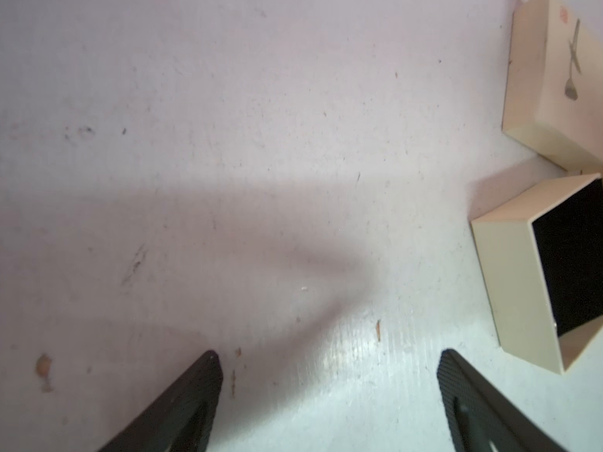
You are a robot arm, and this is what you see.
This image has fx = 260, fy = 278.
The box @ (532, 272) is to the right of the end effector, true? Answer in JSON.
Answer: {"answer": true}
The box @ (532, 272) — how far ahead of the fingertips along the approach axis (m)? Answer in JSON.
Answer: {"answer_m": 0.047}
